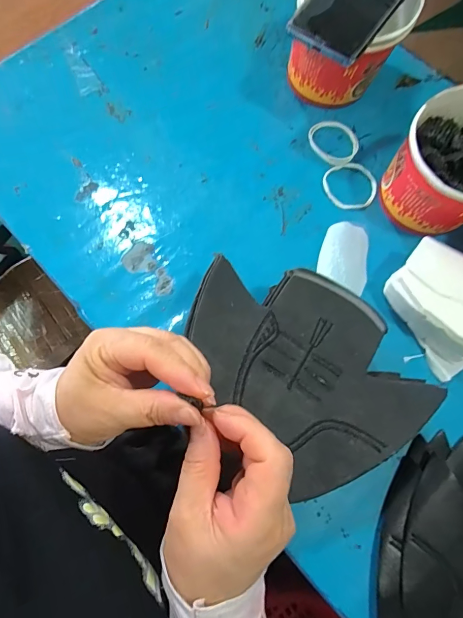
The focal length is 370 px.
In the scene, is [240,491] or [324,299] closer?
[240,491]

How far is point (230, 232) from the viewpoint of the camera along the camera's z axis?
40.4cm

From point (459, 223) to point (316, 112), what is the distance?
201 millimetres

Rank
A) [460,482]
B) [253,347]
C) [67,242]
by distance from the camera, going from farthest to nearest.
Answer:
[67,242] > [460,482] > [253,347]

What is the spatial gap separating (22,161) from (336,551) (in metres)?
0.503

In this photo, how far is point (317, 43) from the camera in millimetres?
362

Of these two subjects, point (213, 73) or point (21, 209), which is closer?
point (21, 209)

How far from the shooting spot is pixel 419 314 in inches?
14.33

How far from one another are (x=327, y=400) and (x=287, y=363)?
42mm

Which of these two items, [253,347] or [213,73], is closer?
[253,347]

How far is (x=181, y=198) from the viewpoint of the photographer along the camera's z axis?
16.22 inches

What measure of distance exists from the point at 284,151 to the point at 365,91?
12.1 cm

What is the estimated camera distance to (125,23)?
1.559 feet

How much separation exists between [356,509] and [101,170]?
424mm

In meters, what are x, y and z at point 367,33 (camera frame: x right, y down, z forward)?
(0.117, -0.246, 0.367)

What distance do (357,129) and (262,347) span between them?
308 mm

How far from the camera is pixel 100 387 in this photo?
215 mm

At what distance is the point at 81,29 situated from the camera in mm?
462

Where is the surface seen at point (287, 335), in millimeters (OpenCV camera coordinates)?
(43, 23, 310)

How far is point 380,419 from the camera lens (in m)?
0.299

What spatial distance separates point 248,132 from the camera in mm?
449

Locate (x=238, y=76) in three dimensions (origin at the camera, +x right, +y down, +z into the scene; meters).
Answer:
(0.003, -0.282, 0.473)

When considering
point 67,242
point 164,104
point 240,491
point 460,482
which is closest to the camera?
point 240,491
